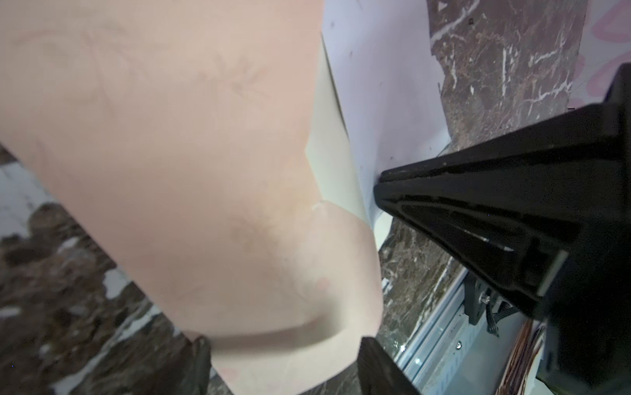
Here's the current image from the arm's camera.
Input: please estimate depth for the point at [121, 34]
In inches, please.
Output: Around 2.2 inches.
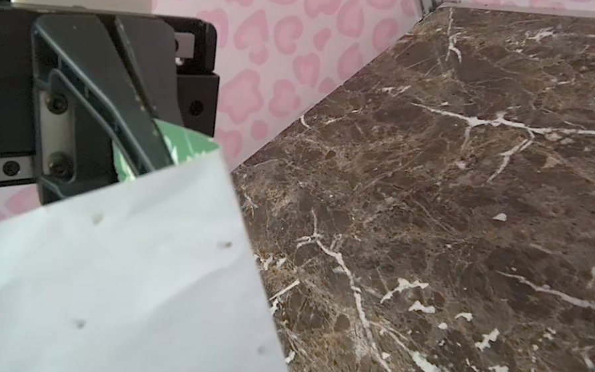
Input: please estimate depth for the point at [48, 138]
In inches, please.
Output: Around 5.5 inches.
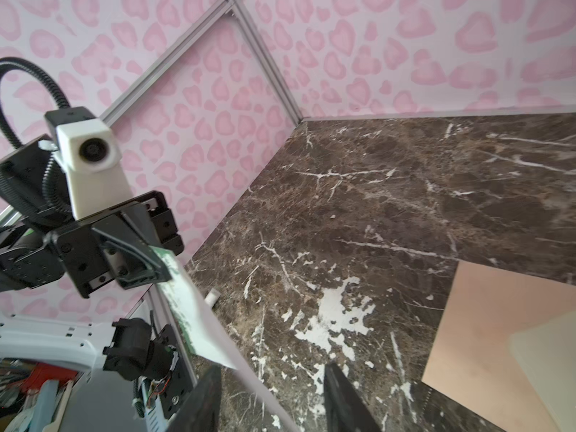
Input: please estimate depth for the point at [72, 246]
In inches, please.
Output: Around 7.3 inches.
